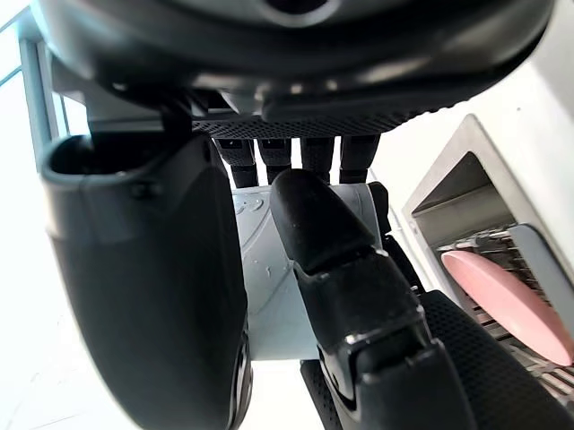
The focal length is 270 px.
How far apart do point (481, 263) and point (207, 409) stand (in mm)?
384

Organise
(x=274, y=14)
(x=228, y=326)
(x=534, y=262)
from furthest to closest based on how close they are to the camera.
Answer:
(x=534, y=262) > (x=228, y=326) > (x=274, y=14)

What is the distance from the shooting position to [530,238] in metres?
0.202

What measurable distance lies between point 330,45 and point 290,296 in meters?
0.069

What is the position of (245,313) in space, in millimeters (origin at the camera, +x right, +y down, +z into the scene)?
(-12, 24, 71)

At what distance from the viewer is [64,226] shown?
0.041 meters

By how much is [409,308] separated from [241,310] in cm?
4.0

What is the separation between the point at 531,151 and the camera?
169 millimetres

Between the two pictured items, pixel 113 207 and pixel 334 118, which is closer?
pixel 113 207

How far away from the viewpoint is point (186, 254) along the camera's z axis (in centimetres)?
5.0

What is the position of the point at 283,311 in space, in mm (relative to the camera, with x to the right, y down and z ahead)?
(-2, 29, 87)

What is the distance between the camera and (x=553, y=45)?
0.136 metres

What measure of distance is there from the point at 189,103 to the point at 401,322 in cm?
6.6

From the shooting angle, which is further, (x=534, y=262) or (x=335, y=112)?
(x=534, y=262)

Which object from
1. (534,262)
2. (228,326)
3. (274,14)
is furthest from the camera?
(534,262)

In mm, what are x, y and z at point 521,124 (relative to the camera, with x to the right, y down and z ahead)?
(144, -59, 168)

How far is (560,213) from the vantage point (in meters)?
0.168

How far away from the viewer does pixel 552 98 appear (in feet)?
0.455

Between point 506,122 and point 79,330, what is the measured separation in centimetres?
23.9

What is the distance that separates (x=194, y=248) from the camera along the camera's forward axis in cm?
5.2

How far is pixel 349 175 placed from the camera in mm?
131

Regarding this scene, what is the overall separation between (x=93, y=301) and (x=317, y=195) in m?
0.055

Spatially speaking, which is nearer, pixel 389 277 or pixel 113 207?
pixel 113 207
